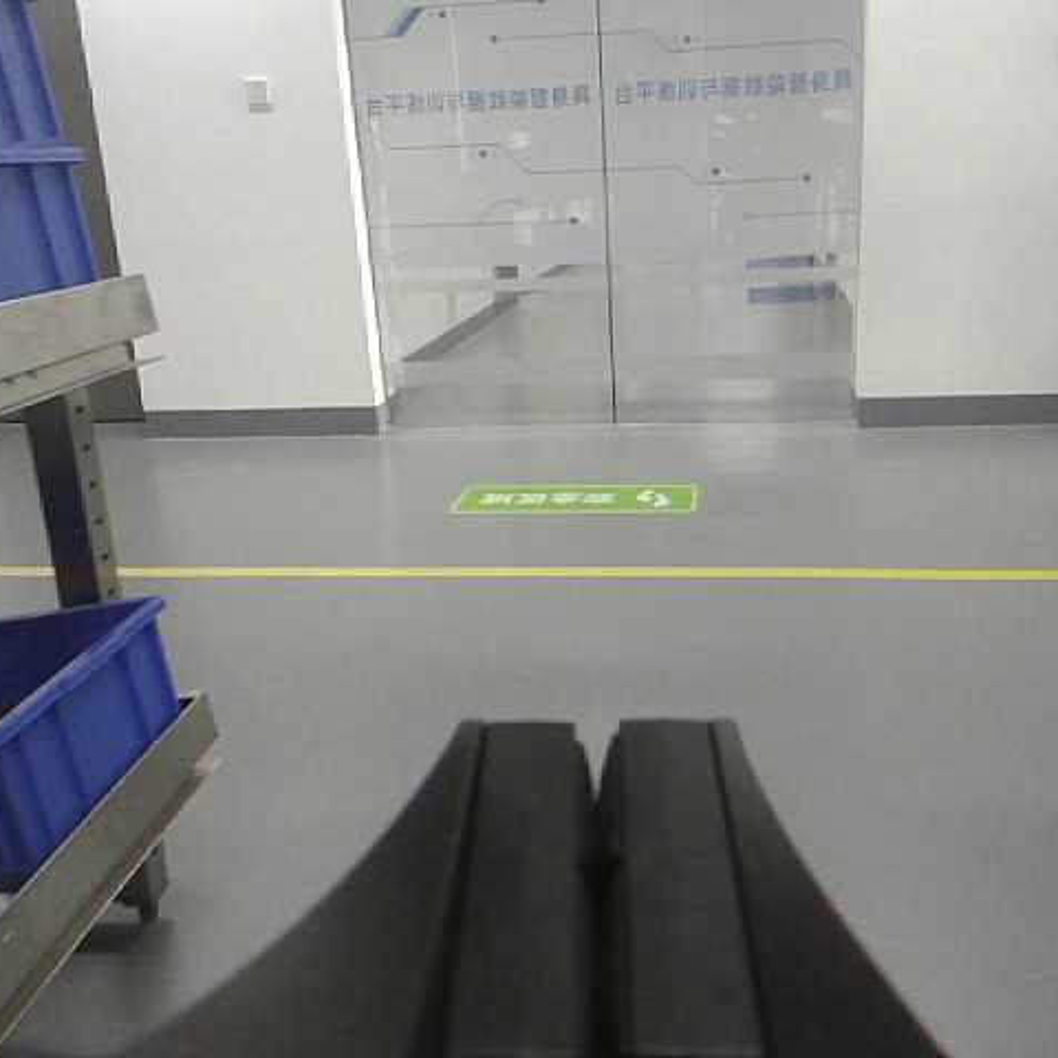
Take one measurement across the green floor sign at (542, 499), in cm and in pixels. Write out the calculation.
Physical span ≈ 72.6 cm
Edges: (459, 499), (697, 499)
Apparent span = 697 - 459 = 238 px
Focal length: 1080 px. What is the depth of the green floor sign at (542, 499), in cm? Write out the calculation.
Depth = focal length × physical span / apparent span = 1080 × 72.6 / 238 = 329.4 cm
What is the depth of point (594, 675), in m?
2.170
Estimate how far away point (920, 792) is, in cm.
172.9
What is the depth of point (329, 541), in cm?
303.2
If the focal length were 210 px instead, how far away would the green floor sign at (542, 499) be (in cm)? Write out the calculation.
Depth = focal length × physical span / apparent span = 210 × 72.6 / 238 = 64.1 cm
